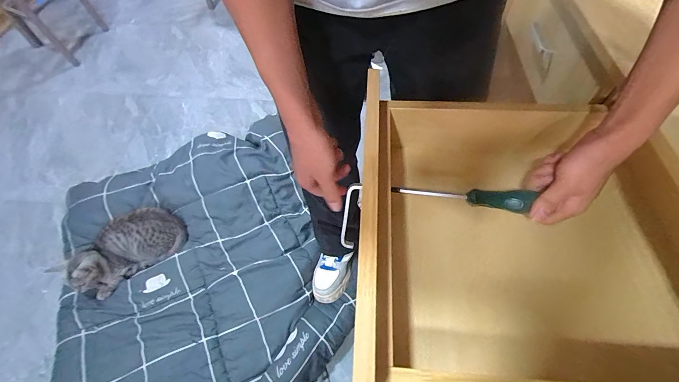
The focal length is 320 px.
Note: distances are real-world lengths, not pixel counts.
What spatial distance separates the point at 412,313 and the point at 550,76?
0.481 metres

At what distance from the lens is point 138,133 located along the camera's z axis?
1304 mm

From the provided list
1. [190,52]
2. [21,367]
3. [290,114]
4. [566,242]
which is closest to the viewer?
[290,114]

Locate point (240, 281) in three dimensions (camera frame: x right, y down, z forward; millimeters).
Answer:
(-275, 251, 883)

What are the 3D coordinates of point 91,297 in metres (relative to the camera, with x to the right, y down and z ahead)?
(-0.696, 0.299, 0.892)

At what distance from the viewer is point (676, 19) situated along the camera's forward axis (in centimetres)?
28.4

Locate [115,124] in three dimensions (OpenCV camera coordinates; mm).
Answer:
(-928, -276, 1316)

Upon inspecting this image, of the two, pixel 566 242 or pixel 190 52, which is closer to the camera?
pixel 566 242

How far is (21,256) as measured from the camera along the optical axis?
3.223ft

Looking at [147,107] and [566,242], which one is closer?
[566,242]

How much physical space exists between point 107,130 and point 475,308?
148.4 centimetres

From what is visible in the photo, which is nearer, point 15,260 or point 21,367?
point 21,367

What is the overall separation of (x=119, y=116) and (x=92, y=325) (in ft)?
2.842

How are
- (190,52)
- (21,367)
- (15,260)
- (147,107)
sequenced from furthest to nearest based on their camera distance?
(190,52), (147,107), (15,260), (21,367)

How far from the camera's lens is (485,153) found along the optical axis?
489 millimetres

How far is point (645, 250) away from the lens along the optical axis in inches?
15.92

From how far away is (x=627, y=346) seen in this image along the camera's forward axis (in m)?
0.345

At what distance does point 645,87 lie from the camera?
12.05 inches

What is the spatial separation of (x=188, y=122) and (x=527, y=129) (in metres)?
1.284

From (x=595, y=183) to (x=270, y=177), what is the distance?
0.866 m

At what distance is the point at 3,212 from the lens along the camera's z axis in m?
1.087

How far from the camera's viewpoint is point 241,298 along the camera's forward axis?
867 mm

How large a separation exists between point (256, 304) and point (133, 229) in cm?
42.5
